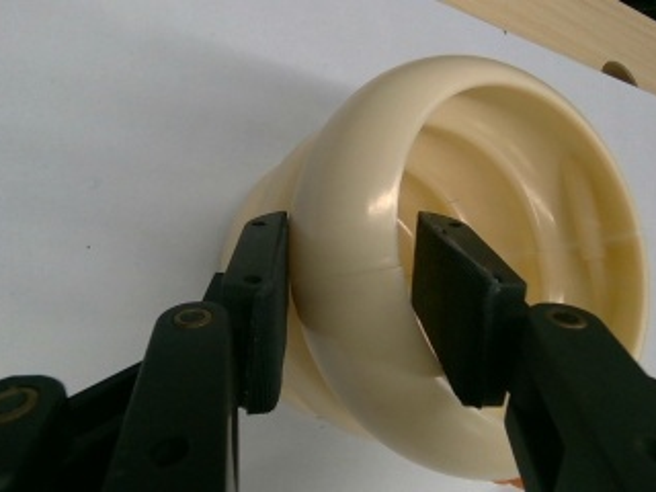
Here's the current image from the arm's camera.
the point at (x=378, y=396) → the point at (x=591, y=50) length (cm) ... 35.3
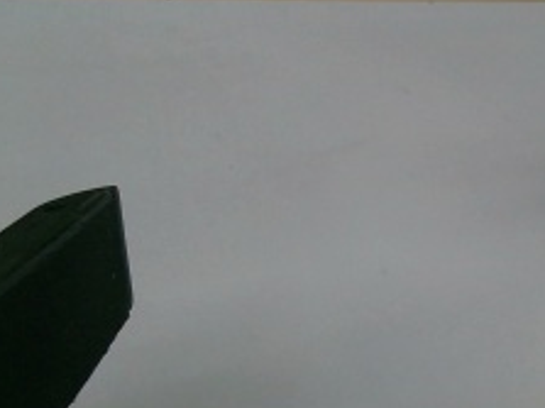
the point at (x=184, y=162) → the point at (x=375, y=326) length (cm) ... 11.3
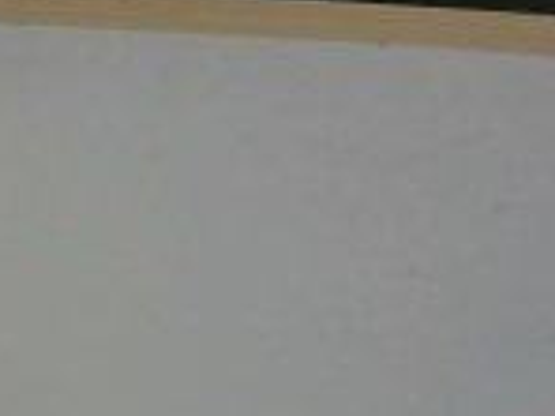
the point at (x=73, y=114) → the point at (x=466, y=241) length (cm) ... 18.9
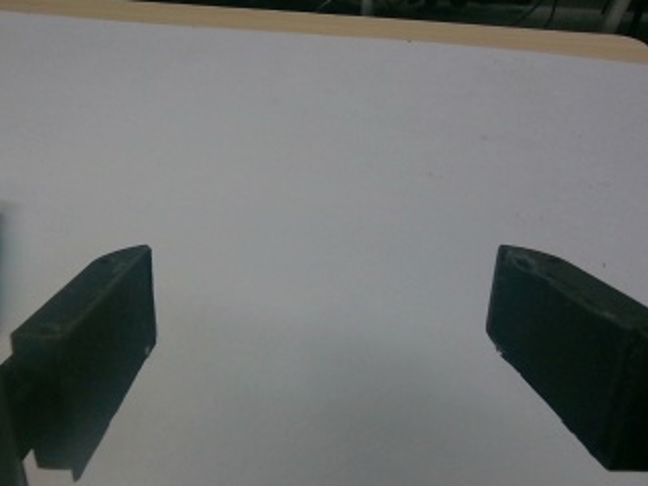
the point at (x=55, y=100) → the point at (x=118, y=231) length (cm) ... 16.8
